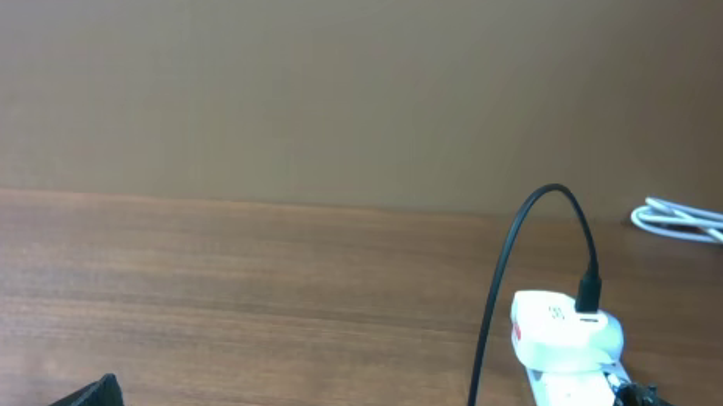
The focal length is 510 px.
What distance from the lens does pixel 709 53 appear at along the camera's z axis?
0.55 m

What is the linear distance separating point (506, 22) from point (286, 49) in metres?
0.24

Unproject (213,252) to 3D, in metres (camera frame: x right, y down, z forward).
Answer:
(-0.154, 0.052, 0.526)

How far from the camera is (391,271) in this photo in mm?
506

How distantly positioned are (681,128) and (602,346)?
382 mm

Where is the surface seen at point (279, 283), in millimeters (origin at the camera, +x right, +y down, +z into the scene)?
(-78, 77, 476)

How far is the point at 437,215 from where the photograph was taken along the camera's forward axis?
0.64 m

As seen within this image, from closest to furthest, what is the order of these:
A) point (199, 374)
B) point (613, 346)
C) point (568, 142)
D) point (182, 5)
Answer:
point (613, 346) < point (199, 374) < point (182, 5) < point (568, 142)

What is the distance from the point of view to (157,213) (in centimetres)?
60.6

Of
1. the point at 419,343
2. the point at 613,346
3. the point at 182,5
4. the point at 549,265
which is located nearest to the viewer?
the point at 613,346

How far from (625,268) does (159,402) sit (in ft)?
1.52

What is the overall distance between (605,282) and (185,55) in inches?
20.42

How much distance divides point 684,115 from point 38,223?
75.5cm

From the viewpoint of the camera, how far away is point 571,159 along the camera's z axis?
61.2 centimetres

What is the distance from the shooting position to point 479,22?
0.56 meters

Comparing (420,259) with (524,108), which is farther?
(524,108)

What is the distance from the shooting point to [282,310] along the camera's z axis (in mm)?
437

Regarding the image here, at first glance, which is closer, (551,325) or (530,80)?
(551,325)

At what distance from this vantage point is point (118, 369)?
36.3 cm

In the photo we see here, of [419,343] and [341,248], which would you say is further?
[341,248]

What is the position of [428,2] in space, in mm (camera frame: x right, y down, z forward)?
(72, -215, 549)

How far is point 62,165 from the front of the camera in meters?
0.65

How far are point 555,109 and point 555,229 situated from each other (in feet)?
0.47
